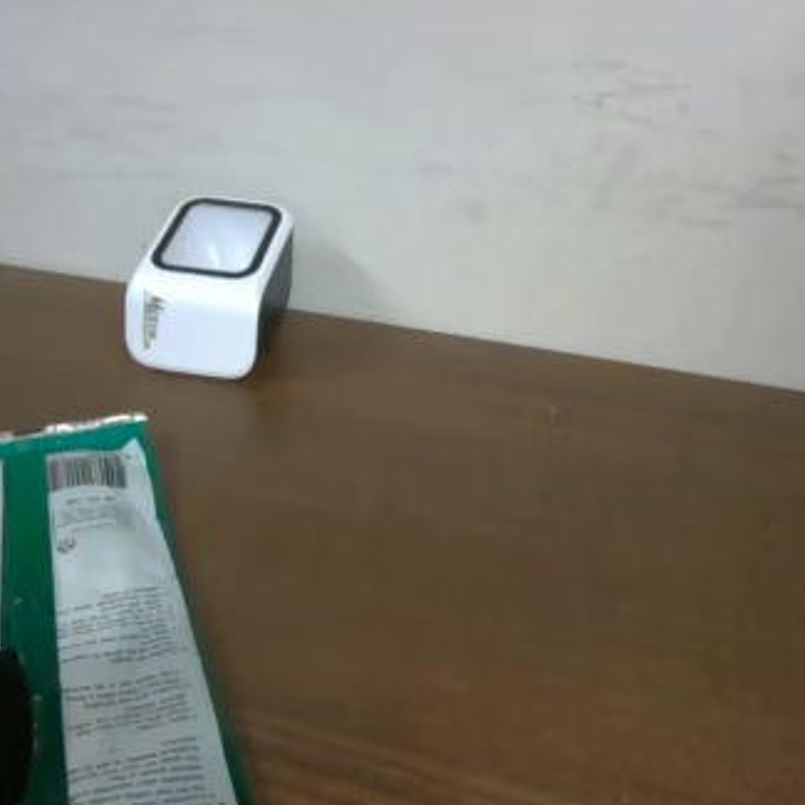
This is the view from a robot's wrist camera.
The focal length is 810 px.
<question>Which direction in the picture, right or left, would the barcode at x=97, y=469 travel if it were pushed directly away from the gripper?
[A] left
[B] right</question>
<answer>A</answer>
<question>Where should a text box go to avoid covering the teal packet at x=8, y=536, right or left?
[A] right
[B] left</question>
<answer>A</answer>
